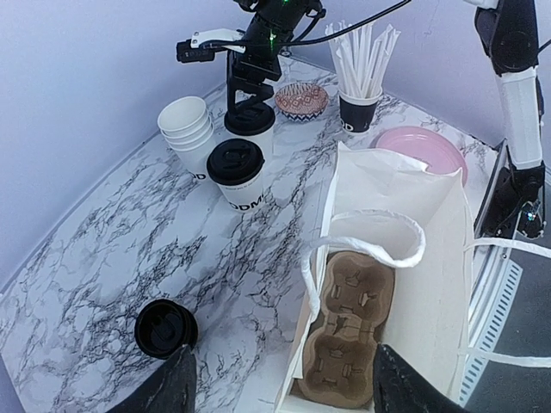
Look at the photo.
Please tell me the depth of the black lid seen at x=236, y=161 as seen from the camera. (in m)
0.426 metres

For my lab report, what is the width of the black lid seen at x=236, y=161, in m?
0.087 metres

